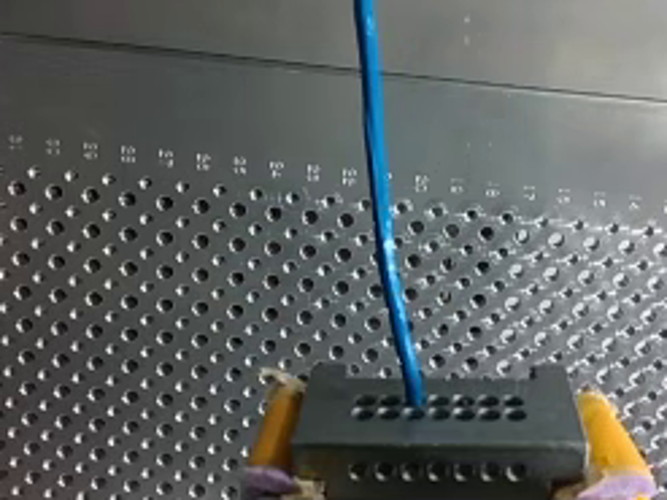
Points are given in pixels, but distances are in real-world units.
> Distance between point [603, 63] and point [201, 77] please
212 mm
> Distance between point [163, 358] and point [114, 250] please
68 mm
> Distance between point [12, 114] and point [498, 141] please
260 mm
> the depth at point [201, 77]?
447 mm
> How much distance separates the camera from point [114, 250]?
481 mm
